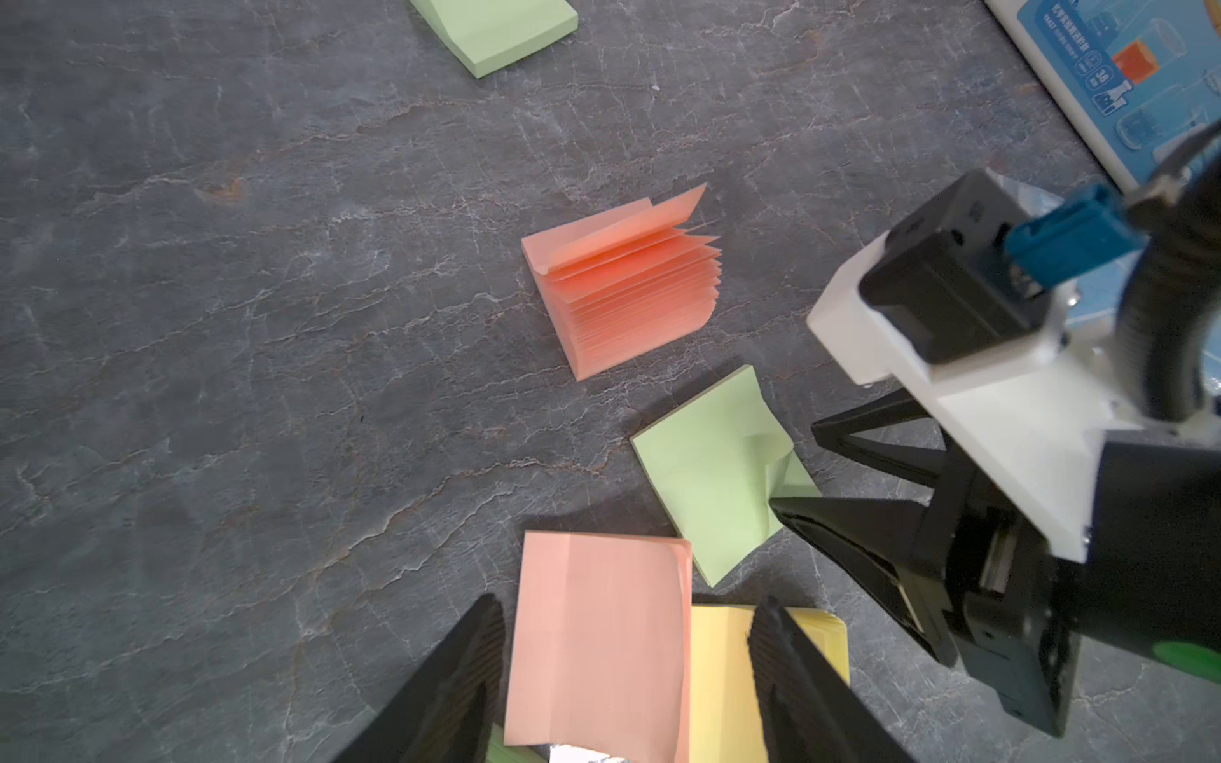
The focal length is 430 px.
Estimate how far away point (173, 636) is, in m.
0.167
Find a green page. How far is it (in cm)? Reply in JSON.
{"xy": [718, 456], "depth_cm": 22.4}
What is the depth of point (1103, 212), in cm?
8.4
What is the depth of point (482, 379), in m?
0.211
